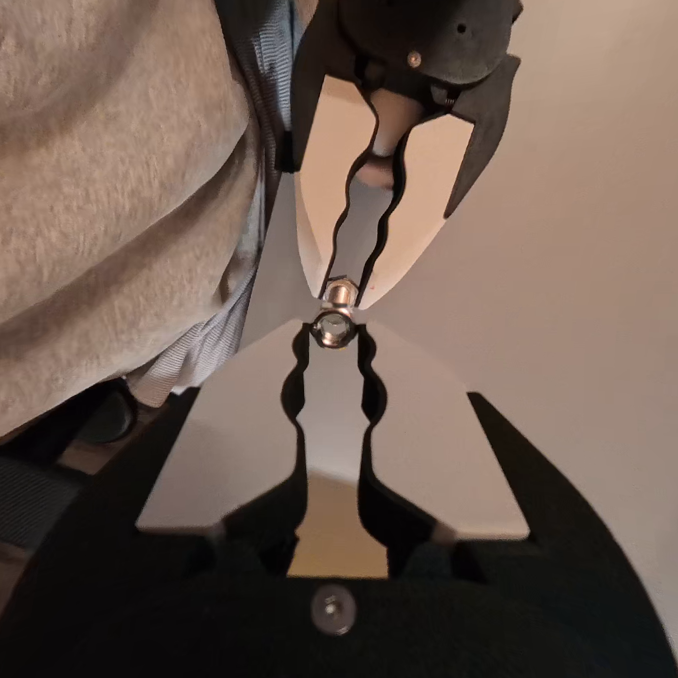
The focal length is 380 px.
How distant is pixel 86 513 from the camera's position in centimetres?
6.5

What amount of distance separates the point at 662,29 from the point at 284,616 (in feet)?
1.266

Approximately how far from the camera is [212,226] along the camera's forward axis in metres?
0.287

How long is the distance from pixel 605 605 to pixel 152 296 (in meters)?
0.260

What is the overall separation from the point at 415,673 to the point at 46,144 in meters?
0.237

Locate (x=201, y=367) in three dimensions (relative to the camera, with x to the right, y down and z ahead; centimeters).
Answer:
(-14.6, 3.1, 40.1)

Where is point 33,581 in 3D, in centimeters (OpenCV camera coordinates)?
(-4.5, 3.6, 5.5)

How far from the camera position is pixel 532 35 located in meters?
0.262

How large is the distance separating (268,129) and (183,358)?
23.1 cm

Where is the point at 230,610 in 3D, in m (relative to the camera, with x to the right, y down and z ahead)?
(-0.014, 0.036, 0.049)

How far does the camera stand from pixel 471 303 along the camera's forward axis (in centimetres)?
31.0

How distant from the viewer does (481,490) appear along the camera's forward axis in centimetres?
7.1

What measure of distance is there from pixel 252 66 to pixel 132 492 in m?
0.367

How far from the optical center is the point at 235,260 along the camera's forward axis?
1.148 ft

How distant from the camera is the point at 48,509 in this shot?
33.6 cm

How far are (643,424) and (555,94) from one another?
0.901 ft

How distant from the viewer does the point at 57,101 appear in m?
0.181

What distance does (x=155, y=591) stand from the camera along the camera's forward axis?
0.178ft
